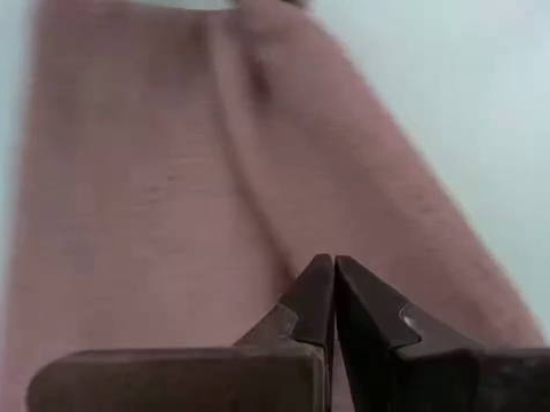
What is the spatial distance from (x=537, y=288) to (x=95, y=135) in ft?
0.817

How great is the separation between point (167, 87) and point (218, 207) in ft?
0.227

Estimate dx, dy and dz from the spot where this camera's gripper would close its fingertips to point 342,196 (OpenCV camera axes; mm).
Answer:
(16, -25, 73)

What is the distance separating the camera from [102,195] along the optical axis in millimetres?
170

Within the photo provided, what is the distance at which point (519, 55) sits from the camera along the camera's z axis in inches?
10.41

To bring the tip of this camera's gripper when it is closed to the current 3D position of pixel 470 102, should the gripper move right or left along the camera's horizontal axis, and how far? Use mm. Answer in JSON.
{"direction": "right", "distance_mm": 114}

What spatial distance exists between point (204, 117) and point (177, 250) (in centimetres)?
6.8

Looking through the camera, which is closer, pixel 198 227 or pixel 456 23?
pixel 198 227

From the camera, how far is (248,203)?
0.176 meters

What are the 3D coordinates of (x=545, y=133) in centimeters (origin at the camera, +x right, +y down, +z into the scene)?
(18.6, -5.0, 24.2)

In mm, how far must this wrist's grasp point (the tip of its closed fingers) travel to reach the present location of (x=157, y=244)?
89

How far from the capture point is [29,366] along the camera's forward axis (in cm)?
14.9

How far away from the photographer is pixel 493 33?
26.8 centimetres

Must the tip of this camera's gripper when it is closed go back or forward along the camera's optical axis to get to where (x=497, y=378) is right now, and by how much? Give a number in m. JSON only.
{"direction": "back", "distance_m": 0.074}

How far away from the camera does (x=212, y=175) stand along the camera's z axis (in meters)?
0.180

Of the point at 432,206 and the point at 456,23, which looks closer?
the point at 432,206

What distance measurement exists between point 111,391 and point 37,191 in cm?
16.1

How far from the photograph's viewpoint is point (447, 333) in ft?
0.198

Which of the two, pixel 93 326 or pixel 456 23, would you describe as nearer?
pixel 93 326

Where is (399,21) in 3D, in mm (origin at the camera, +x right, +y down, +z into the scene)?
(88, -130, 256)

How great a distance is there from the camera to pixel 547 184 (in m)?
0.227

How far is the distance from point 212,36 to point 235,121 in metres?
0.052

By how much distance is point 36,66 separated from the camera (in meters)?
0.192

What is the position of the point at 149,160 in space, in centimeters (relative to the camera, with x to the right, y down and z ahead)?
(-5.9, -2.1, 17.8)

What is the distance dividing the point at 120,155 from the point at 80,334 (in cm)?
8.0
